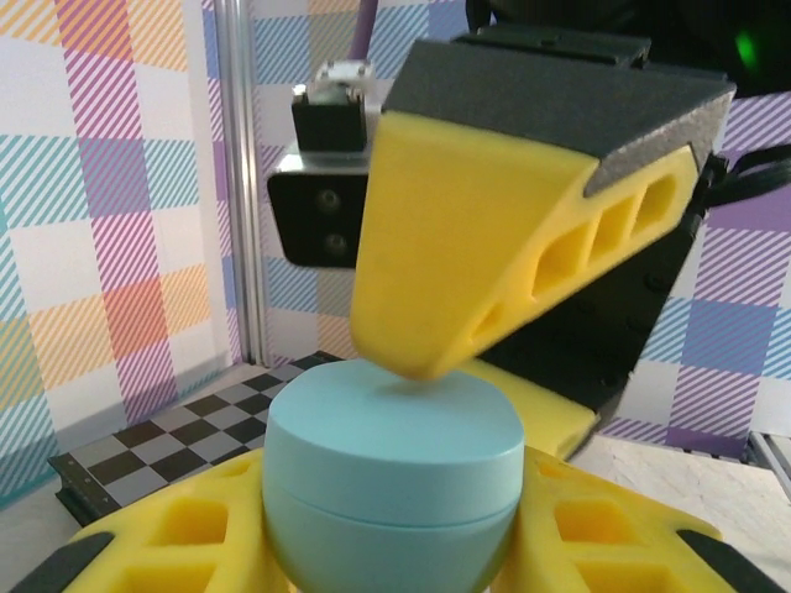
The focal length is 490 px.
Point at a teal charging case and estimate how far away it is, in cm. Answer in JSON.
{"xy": [393, 475], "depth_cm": 5.9}
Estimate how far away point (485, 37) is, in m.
0.109
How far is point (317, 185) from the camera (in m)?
0.159
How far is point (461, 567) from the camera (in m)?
0.062
